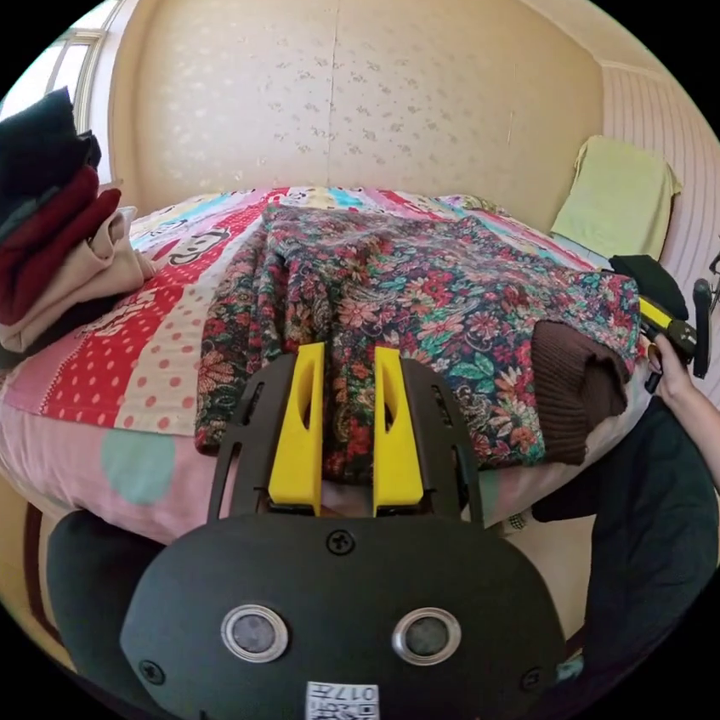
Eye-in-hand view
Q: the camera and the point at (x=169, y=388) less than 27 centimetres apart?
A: yep
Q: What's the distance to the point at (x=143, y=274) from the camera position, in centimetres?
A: Seen from the camera, the point at (x=143, y=274) lies at a depth of 24.8 centimetres.
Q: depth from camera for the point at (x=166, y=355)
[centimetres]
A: The estimated depth of the point at (x=166, y=355) from the camera is 14.7 centimetres.
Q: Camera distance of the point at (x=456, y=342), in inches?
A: The point at (x=456, y=342) appears at a camera distance of 6.6 inches.
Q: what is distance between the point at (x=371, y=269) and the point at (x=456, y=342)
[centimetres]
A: The distance of the point at (x=371, y=269) from the point at (x=456, y=342) is about 14.5 centimetres.
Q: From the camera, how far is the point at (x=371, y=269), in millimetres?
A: Measured from the camera, the point at (x=371, y=269) is 265 millimetres away.
